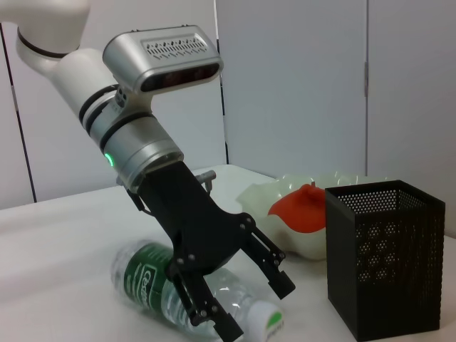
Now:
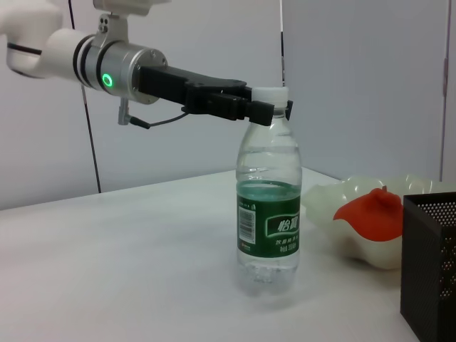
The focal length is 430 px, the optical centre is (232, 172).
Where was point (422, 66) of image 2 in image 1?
[345, 69]
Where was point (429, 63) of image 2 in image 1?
[352, 66]
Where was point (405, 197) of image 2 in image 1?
[326, 189]
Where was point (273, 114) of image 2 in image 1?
moved
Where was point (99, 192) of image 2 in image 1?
[34, 201]
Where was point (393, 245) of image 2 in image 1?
[320, 235]
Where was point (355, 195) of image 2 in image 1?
[288, 192]
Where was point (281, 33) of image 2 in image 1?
[217, 40]
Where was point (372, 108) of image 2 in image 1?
[304, 109]
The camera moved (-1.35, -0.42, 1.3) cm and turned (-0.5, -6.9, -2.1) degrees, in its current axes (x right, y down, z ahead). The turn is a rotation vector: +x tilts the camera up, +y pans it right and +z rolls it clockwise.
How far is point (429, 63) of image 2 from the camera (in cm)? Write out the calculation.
Same point in image 1: (352, 66)
Lens distortion: small
Without the rotation = (352, 66) rotated by (0.5, 6.9, 2.1) degrees = (415, 63)
Shift in x = 415 − 429 = -14 px
Pixels from centre = 415 − 232 = 183 px
Depth = (focal length × move right − pixels from centre × move ahead) ÷ shift = (430 × (-1.35) − 183 × 1.3) ÷ (-14) = (-580.5 − 237.9) ÷ (-14) = -818.4 ÷ (-14) = 58.5 cm
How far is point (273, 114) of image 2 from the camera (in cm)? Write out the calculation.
Same point in image 1: it moved, so can't triangulate
Depth ≈ 38.6 cm
